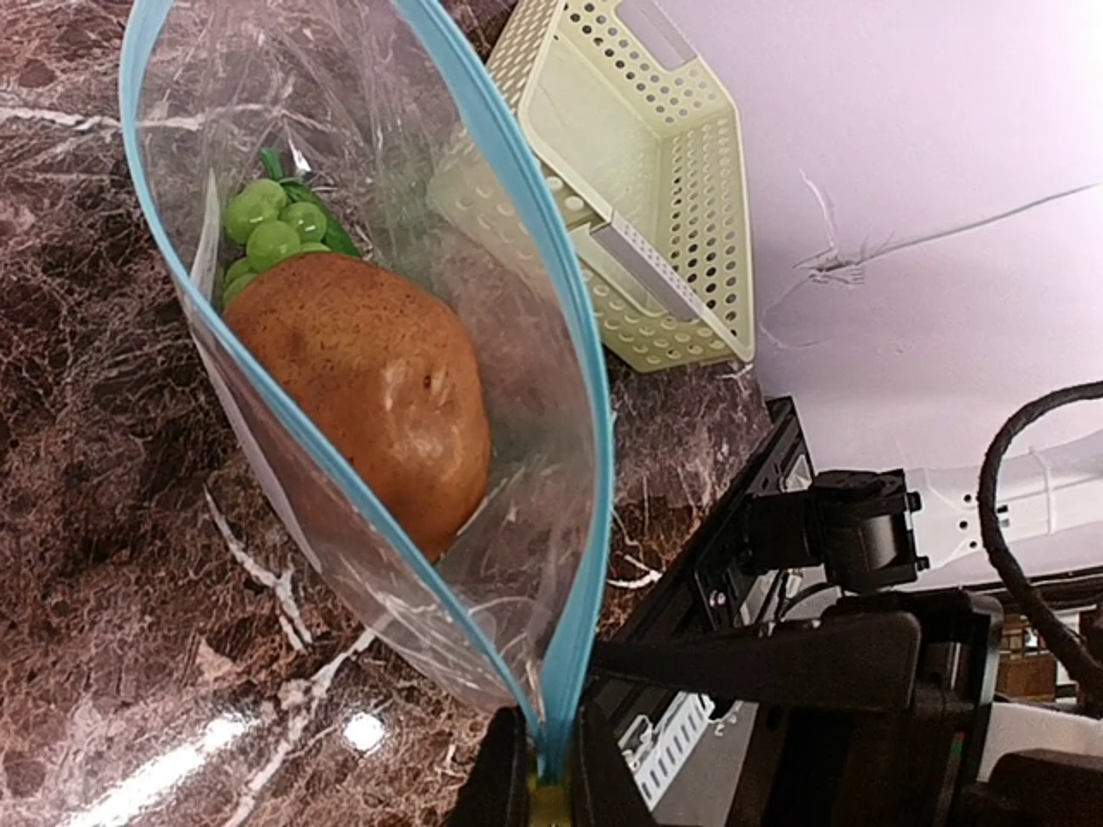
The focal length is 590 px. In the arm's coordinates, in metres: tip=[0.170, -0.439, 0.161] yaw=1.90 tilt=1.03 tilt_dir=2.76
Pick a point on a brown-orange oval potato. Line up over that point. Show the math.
Brown-orange oval potato: at (369, 352)
Where the gripper would land: (256, 645)
Error right in the image ≈ -0.017 m (as if seen from straight overhead; perspective puts the point's pixel right of the landing spot)
Error up in the image ≈ 0.075 m
Image right, in the arm's axes = (cos(yaw), sin(yaw)) = (cos(1.90), sin(1.90)) = (-0.323, 0.946)
Image up, in the arm's axes = (-sin(yaw), cos(yaw)) = (-0.946, -0.323)
Move = error right × image right + error up × image up = -0.017 × (-0.323, 0.946) + 0.075 × (-0.946, -0.323) = (-0.065, -0.040) m
New position = tip + move = (0.170, -0.439) + (-0.065, -0.040) = (0.105, -0.479) m
Distance to move = √((-0.065)² + (-0.040)²) = 0.076 m
Lined up before moving (within 0.02 m)? 0.076 ≥ 0.02, so no
